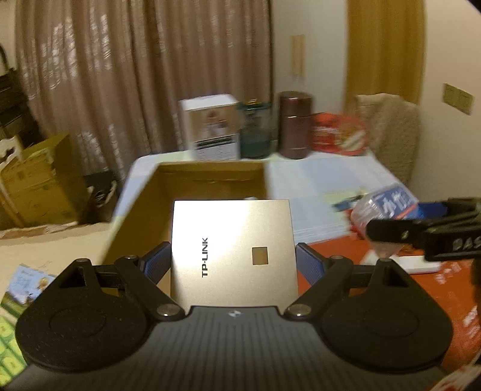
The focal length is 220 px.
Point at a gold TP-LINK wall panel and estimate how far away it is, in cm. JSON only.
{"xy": [231, 253], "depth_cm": 12.9}
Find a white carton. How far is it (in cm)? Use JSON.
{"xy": [215, 126], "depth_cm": 57.5}
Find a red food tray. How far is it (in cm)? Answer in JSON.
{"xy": [340, 134], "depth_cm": 65.6}
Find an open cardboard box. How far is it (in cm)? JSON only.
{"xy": [207, 177], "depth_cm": 43.0}
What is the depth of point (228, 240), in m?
0.135
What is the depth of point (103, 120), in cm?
135.0
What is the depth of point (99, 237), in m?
0.785
